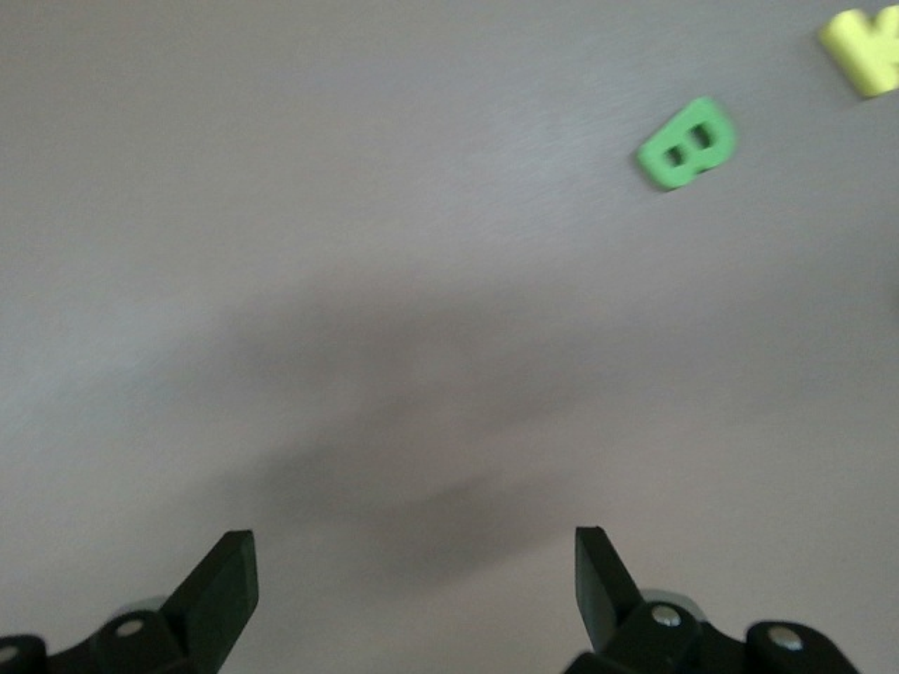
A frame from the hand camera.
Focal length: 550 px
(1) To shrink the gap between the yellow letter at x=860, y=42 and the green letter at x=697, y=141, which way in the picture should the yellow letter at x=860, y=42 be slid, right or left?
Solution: left
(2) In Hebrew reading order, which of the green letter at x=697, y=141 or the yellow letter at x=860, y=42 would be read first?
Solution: the yellow letter
